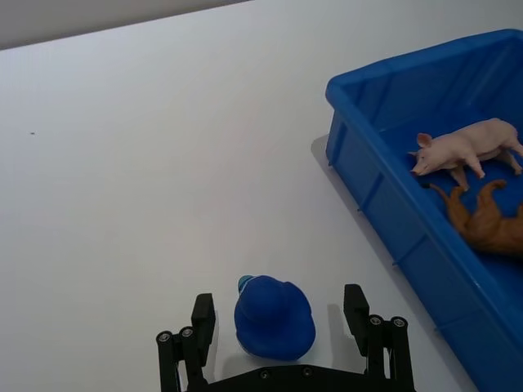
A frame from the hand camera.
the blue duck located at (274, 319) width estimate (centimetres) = 4.5
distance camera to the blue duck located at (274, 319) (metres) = 0.162
